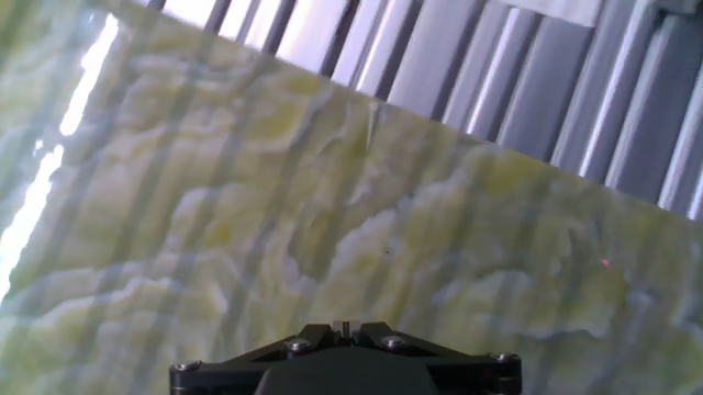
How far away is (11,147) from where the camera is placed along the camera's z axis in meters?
0.315

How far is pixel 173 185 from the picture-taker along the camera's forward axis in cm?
31.7

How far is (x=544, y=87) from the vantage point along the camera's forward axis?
0.334 metres

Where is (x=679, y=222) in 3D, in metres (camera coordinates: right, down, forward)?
(0.214, 0.019, 0.329)

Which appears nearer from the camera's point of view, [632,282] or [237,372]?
[237,372]

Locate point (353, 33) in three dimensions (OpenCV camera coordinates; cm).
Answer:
(-0.1, -10.6, 33.1)

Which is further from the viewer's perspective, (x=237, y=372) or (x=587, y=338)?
(x=587, y=338)

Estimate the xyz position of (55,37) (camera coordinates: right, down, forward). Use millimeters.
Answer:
(-193, -100, 321)

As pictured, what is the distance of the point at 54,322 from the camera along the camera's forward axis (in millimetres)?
309

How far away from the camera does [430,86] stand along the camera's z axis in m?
0.331

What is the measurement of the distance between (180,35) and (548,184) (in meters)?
0.260

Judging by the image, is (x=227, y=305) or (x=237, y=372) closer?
(x=237, y=372)

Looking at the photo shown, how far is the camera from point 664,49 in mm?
339

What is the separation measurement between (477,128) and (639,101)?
4.43 inches

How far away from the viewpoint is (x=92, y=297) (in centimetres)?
31.1

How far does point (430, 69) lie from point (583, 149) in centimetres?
11.6

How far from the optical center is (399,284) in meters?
0.319

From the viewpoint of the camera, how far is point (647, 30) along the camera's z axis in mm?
339

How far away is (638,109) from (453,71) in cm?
12.8

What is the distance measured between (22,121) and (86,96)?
43 mm

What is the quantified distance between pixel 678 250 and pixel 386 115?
0.212 metres
